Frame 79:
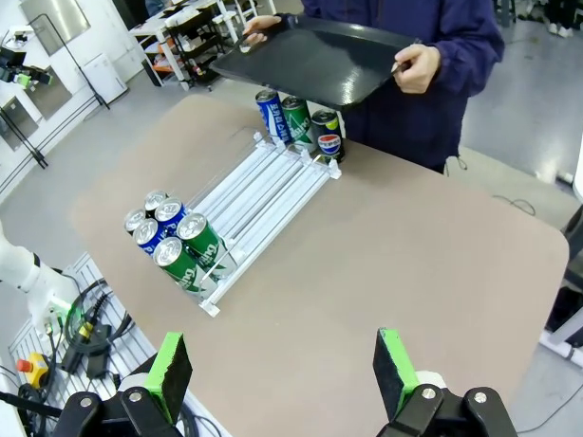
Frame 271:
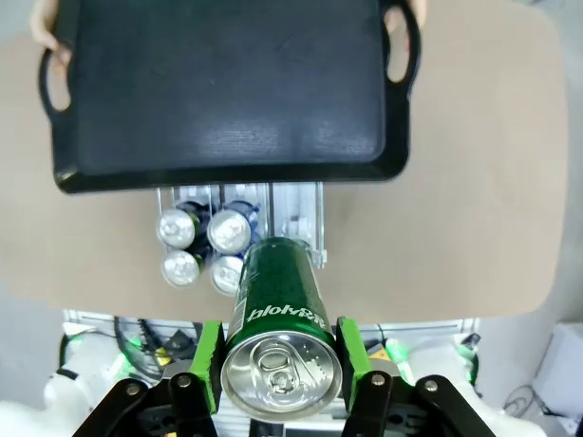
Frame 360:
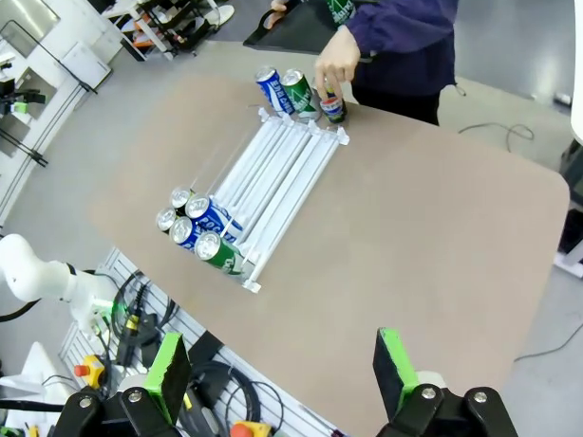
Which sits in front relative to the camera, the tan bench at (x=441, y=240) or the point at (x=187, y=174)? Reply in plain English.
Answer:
The tan bench at (x=441, y=240).
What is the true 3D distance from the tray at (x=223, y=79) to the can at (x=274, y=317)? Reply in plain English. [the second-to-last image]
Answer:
That's roughly 0.281 m.
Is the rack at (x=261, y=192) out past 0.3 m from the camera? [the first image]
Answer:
Yes
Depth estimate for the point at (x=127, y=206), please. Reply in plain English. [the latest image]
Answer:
It's roughly 0.921 m from the lens.
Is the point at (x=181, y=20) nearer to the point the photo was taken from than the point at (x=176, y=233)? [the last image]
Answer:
No
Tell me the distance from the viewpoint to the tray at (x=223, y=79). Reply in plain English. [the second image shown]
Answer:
Somewhere near 0.332 m.
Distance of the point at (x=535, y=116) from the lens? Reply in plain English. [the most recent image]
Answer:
1.488 m from the camera.
